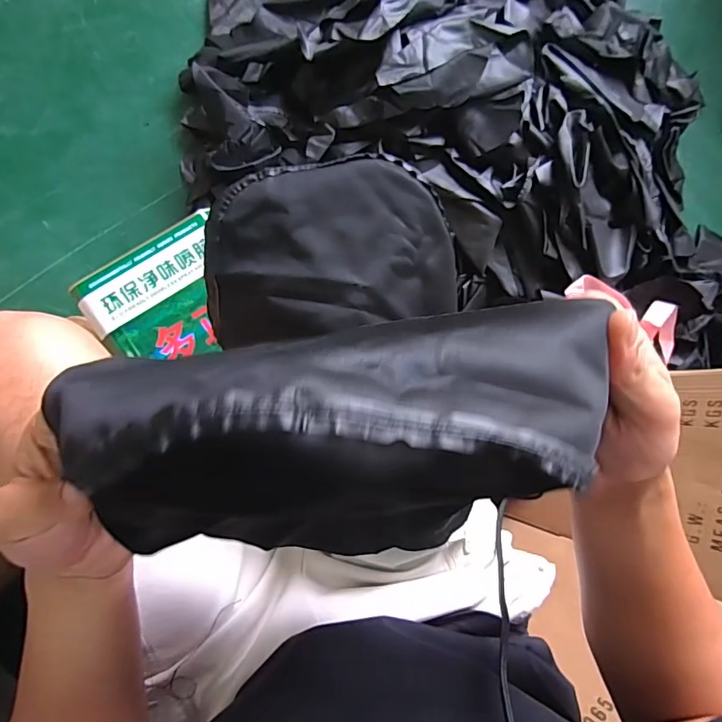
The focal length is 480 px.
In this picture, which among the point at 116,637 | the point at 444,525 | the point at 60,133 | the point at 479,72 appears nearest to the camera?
the point at 116,637

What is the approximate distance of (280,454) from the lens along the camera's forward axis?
148mm

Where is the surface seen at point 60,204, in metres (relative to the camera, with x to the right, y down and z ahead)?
(-0.554, -0.288, 0.878)

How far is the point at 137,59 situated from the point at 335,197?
2.630 ft

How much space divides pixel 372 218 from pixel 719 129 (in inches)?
43.88

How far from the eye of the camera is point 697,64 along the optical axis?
3.394 ft

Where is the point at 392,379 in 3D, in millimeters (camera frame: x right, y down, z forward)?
(11, 7, 168)

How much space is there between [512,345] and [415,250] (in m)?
0.212

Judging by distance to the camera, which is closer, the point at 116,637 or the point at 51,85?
the point at 116,637

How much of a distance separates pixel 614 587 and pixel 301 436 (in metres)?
0.286

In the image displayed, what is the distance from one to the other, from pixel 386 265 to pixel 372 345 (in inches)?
8.36

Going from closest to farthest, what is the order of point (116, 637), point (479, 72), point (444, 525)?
point (116, 637) < point (444, 525) < point (479, 72)

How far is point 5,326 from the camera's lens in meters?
0.369

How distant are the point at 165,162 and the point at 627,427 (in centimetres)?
91.7

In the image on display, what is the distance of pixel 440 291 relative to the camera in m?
0.404

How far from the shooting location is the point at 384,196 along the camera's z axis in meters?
0.375

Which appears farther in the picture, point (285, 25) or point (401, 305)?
point (285, 25)

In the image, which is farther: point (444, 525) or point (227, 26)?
point (227, 26)

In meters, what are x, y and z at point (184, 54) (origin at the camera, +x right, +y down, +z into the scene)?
(-0.338, -0.588, 0.913)

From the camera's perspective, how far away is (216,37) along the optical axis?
903 mm

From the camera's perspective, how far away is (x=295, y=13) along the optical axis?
887mm

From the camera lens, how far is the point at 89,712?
0.303m

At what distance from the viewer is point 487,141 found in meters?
0.795
